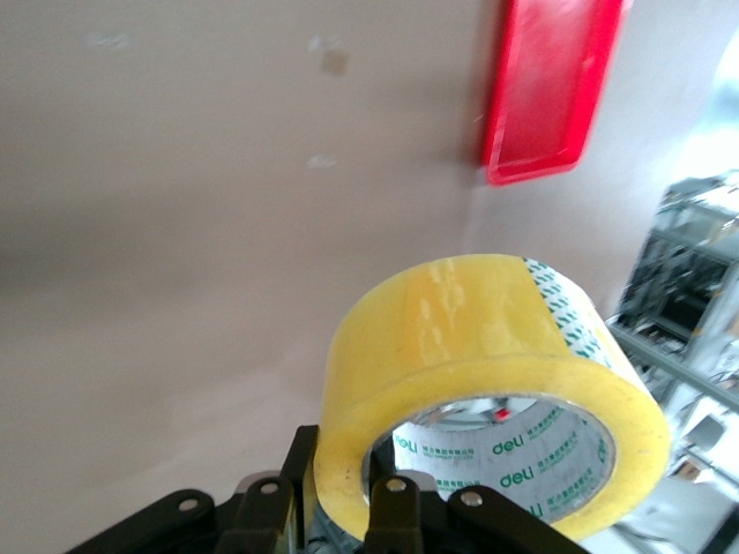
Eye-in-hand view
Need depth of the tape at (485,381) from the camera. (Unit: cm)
11.4 cm
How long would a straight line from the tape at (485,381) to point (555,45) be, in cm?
75.3 cm
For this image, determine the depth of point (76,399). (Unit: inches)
20.2 in
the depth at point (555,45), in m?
0.698 m
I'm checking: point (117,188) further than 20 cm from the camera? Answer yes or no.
Yes
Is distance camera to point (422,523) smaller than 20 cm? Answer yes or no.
Yes
